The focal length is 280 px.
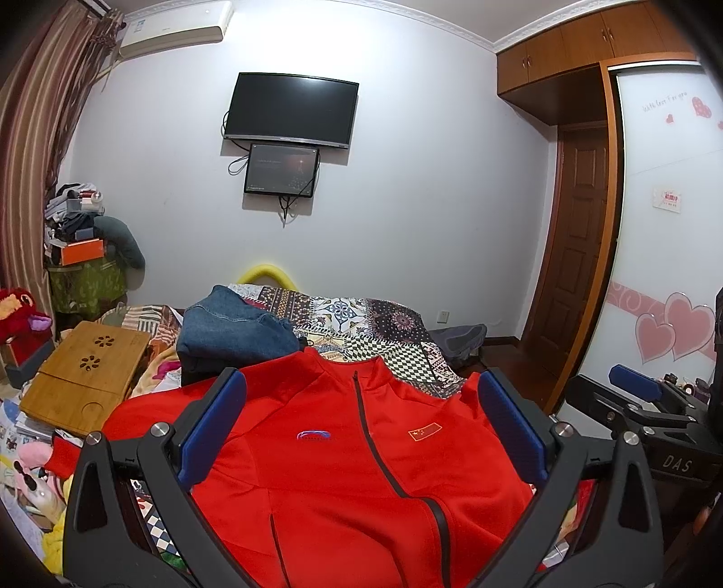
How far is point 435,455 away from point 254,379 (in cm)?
33.8

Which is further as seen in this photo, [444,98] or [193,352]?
[444,98]

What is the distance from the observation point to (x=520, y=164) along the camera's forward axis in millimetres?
1710

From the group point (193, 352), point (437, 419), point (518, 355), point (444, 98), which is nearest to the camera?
point (193, 352)

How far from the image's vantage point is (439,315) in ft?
6.378

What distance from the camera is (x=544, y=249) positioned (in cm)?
192.0

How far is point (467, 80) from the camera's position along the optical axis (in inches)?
56.03

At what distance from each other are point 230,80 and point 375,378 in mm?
1719

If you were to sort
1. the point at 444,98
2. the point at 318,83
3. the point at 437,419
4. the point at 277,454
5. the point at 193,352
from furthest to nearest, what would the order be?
the point at 444,98 → the point at 318,83 → the point at 437,419 → the point at 193,352 → the point at 277,454

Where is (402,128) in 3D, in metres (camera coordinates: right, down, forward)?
(0.252, -1.006, 1.466)

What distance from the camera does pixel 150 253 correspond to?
1.341 m

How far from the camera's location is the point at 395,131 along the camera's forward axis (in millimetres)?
1466

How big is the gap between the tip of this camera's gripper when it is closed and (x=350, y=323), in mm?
766

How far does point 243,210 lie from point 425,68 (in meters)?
1.481

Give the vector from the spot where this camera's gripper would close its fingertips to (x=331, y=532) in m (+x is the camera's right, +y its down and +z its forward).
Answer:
(-0.032, 0.224, 0.088)

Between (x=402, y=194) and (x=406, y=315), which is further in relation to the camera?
(x=402, y=194)

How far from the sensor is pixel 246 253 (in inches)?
59.43

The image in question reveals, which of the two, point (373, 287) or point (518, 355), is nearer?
point (373, 287)

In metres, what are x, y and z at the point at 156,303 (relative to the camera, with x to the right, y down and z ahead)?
(-1.311, 0.058, 1.441)

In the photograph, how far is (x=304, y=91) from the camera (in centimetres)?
123.0

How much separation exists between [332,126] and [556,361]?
2212 mm

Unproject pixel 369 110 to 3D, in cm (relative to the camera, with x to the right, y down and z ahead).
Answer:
(5.1, -108.3, 139.1)

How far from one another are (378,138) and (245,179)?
2.628 ft

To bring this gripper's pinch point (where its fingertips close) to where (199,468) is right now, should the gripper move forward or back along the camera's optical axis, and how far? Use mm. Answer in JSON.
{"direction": "back", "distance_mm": 66}

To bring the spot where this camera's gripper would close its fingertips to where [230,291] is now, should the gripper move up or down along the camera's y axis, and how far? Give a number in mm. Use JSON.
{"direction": "up", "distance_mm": 40}

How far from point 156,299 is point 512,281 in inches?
102.46

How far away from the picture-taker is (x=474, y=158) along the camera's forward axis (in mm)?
1625
